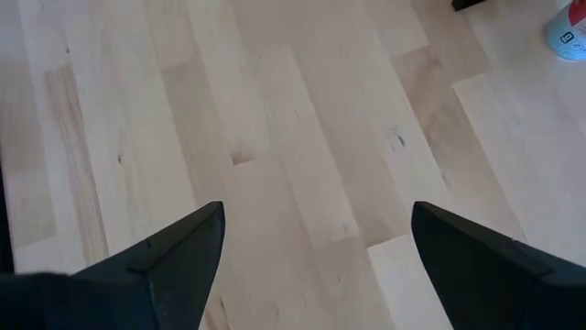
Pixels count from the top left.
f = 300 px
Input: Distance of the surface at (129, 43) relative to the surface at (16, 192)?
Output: around 19.5 cm
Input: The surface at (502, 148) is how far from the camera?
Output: around 28.8 cm
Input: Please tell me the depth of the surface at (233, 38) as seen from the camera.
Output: around 32.6 cm
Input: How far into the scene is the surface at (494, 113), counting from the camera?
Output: around 29.5 cm
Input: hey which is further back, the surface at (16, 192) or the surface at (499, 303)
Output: the surface at (16, 192)
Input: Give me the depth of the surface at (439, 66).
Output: around 30.8 cm
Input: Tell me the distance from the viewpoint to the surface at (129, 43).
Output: around 33.2 cm
